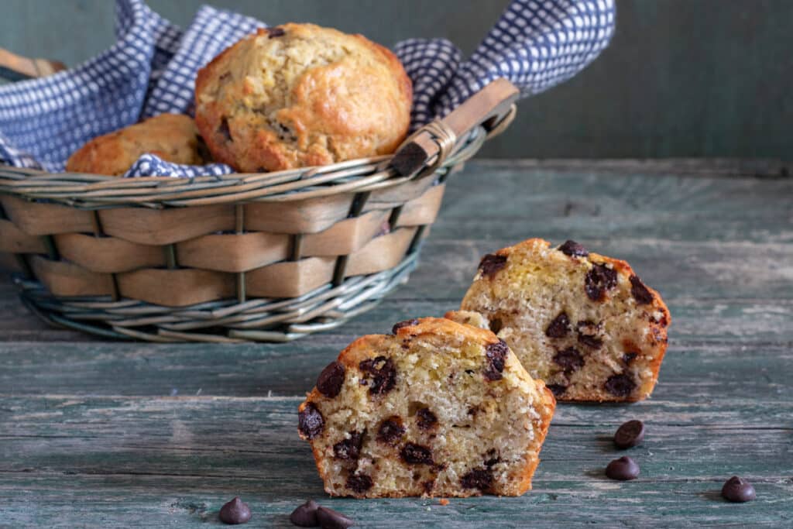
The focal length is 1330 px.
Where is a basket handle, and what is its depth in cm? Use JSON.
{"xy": [458, 127], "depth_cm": 46.8}
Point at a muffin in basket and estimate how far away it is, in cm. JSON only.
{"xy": [301, 100], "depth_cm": 45.9}
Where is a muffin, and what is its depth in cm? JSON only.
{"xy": [427, 416], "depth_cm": 39.5}
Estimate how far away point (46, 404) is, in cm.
44.2
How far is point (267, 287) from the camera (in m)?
0.471
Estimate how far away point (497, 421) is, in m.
0.394
